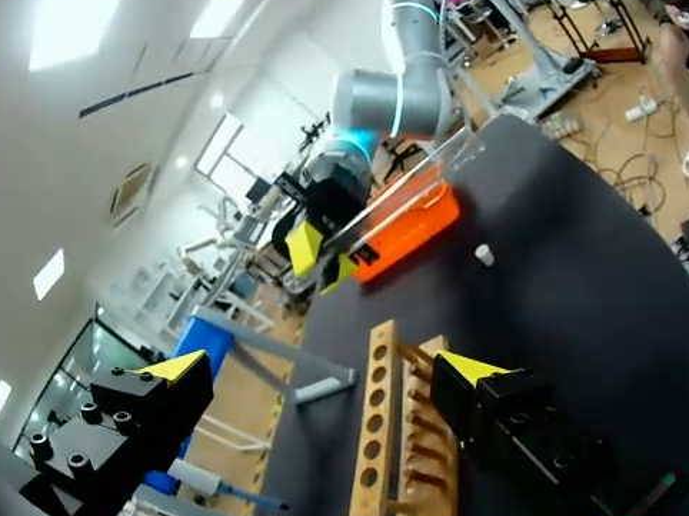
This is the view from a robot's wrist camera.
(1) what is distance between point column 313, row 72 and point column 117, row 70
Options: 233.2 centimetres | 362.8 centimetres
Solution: 362.8 centimetres
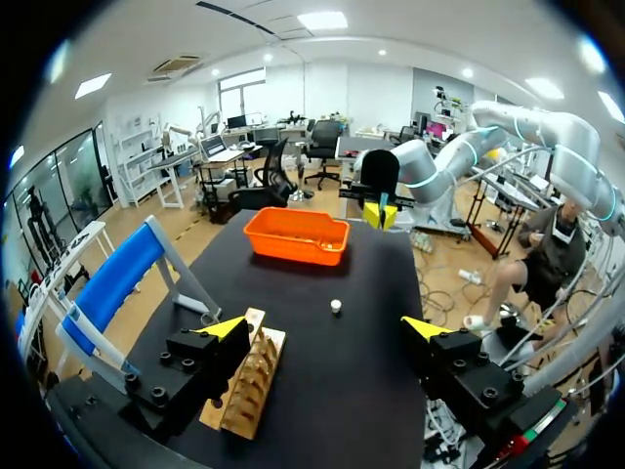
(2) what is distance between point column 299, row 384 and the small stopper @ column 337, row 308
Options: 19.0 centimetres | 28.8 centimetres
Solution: 19.0 centimetres
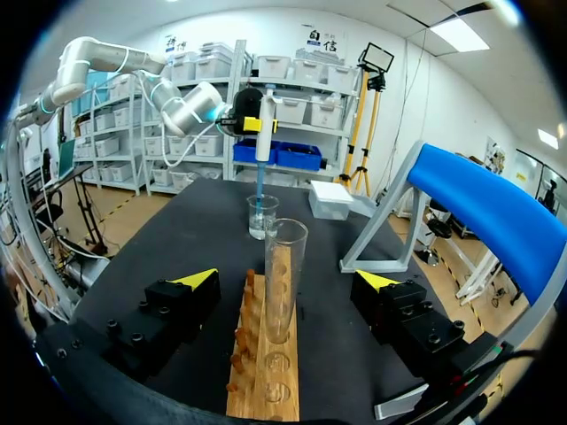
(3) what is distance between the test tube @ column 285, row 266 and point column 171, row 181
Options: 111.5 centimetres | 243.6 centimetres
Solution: 243.6 centimetres
